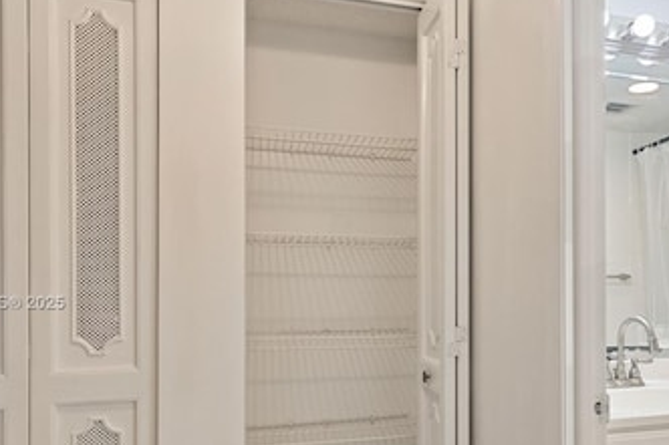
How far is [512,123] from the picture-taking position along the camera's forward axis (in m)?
1.34

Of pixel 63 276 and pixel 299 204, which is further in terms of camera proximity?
pixel 299 204

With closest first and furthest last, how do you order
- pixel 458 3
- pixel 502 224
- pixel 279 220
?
pixel 502 224, pixel 458 3, pixel 279 220

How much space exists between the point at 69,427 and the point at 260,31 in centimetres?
149

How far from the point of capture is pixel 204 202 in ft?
5.65

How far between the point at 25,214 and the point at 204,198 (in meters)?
0.45

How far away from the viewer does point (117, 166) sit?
1.75 metres

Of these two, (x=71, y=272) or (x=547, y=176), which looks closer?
(x=547, y=176)

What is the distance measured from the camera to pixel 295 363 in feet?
6.99

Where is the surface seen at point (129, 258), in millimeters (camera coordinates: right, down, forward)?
(-551, 116, 1712)

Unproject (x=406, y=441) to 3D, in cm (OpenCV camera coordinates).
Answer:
(29, 88, 211)

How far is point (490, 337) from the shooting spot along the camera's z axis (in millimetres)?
1402

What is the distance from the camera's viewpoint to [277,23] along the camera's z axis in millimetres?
2280

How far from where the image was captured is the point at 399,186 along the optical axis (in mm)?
2251

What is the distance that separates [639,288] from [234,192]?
4.62ft

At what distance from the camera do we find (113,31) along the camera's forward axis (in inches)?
70.8

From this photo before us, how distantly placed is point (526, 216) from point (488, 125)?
1.19ft

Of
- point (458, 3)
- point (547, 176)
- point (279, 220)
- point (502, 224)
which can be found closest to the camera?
point (547, 176)

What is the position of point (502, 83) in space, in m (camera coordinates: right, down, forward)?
(0.44, -0.35, 1.42)

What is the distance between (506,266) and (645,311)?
86 cm

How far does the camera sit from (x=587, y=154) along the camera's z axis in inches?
42.0

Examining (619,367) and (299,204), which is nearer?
(619,367)

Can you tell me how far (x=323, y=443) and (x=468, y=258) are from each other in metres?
1.00
